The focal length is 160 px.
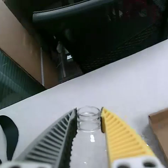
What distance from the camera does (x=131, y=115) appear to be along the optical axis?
403mm

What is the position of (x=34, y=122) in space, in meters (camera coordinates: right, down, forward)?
(-0.159, 0.125, 0.513)

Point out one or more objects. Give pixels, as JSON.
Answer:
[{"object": "dark chair", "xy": [119, 31]}, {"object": "clear bottle", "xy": [88, 121]}]

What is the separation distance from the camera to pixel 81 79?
53.7 cm

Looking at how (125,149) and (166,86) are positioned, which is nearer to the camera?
(125,149)

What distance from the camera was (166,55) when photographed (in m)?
0.456

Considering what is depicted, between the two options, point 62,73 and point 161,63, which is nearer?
point 161,63

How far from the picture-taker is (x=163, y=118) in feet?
1.173

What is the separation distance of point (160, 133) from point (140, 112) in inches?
2.69

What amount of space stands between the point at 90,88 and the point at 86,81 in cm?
3.2

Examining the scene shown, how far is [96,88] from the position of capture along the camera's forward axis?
19.37 inches

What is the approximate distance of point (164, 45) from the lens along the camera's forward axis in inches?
18.77

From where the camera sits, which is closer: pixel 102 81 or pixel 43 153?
pixel 43 153

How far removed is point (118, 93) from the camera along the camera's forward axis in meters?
0.451

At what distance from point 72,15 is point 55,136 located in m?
0.467

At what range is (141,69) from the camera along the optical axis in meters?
0.463

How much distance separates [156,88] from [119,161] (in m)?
0.386

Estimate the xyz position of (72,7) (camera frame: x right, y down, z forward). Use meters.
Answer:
(-0.034, -0.232, 0.484)
